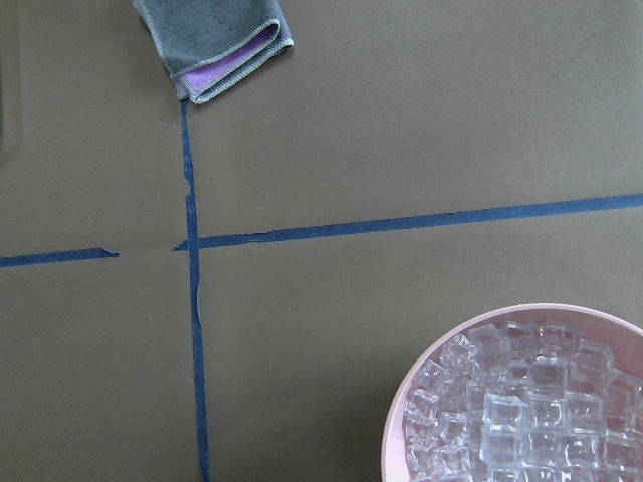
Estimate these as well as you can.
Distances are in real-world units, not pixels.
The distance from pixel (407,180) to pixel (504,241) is 9.5 centimetres.
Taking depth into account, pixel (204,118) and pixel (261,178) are 8.0 centimetres apart.
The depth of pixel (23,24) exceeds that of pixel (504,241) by 9.0 centimetres.
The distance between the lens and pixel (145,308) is 42.9 centimetres.
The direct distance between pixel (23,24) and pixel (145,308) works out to 32.0 centimetres.
